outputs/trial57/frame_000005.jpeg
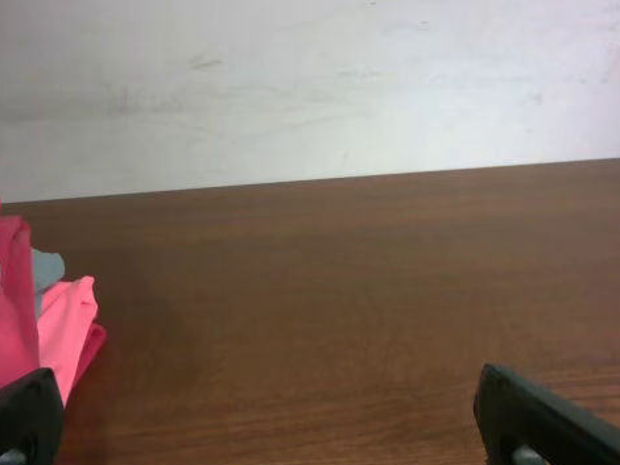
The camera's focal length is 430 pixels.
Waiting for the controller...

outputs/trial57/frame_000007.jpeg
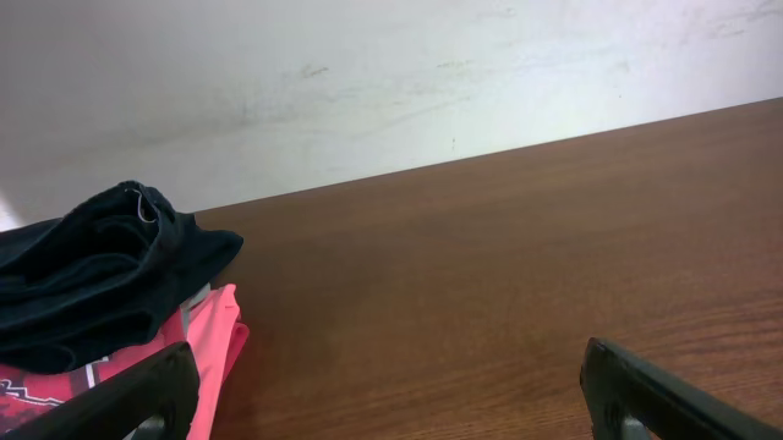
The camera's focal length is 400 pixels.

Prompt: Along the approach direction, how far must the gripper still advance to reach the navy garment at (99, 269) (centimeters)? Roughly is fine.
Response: 11

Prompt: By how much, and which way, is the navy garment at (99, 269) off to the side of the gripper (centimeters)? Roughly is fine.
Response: left by 16

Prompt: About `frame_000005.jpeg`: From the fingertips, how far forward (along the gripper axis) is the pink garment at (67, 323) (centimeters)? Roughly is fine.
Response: 19

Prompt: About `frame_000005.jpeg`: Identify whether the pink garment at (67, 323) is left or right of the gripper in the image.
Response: left

